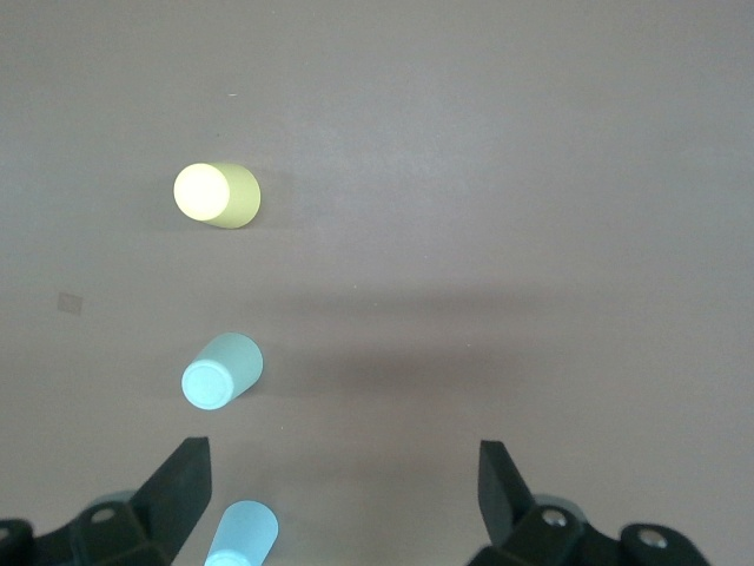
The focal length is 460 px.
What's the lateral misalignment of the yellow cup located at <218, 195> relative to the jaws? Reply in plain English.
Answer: Estimate: 14.7 cm left.
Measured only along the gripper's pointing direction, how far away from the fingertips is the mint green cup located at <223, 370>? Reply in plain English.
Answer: 31.3 cm ahead.
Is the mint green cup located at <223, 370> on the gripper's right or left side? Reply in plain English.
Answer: Left.
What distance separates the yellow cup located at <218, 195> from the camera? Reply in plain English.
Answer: Around 45.2 cm.
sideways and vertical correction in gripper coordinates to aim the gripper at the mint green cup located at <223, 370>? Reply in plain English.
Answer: Move 15.2 cm left and 6.8 cm down.
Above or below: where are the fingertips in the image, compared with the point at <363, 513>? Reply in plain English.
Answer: The fingertips appear above the point at <363, 513> in the image.
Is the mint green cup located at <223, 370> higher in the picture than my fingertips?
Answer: Yes.
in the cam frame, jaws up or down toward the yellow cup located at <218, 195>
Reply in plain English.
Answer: Go up.
